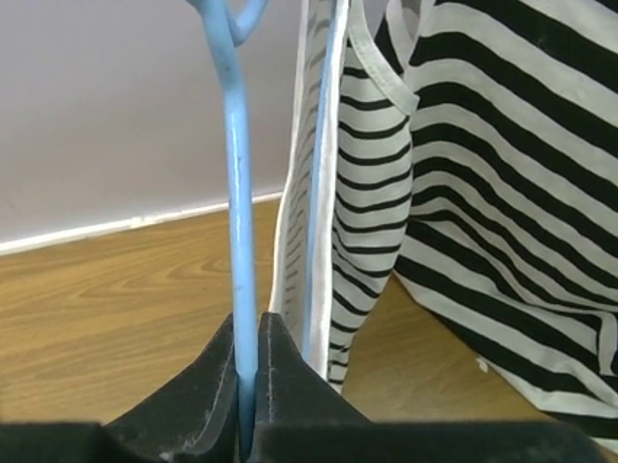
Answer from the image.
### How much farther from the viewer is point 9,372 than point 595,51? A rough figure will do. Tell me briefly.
0.25 m farther.

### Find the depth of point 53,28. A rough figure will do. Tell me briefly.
Somewhere near 0.40 m.

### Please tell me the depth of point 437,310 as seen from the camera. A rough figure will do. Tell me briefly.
0.55 m, roughly.

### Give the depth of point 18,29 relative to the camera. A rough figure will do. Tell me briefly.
Roughly 0.39 m.

